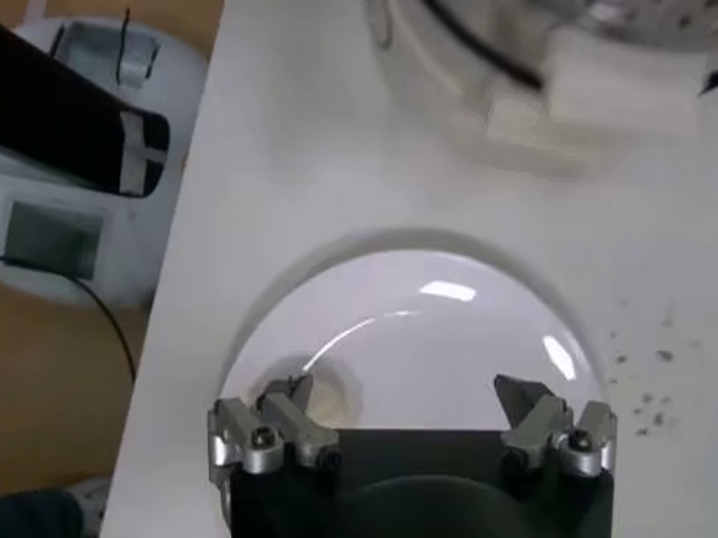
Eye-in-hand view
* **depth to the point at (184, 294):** 40.5 cm.
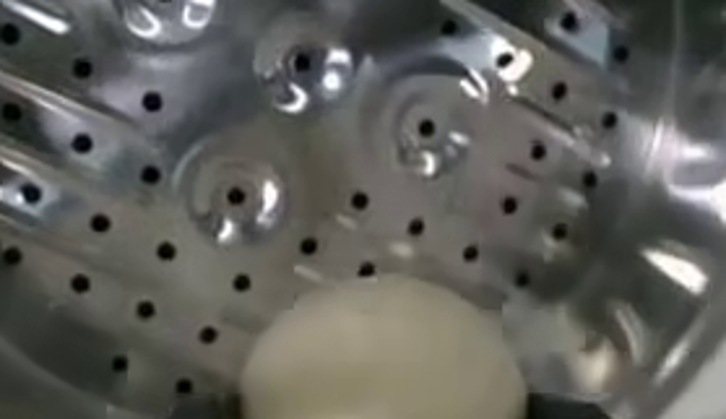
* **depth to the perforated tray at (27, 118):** 27.7 cm.
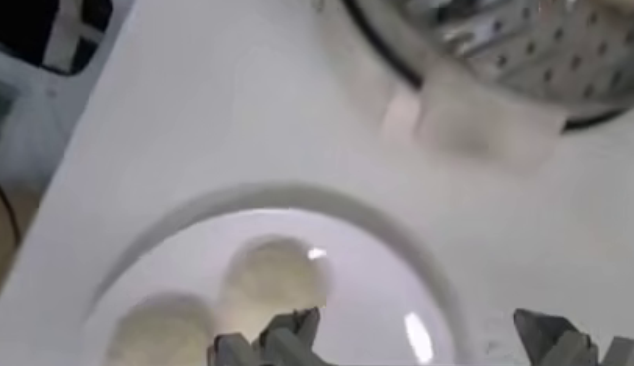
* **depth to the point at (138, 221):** 45.4 cm.
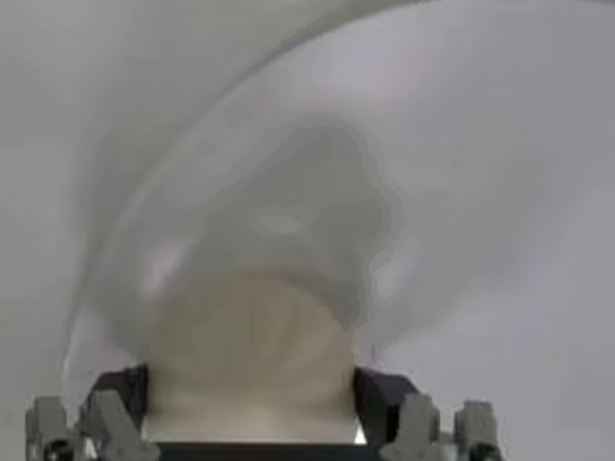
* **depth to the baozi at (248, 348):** 23.6 cm.
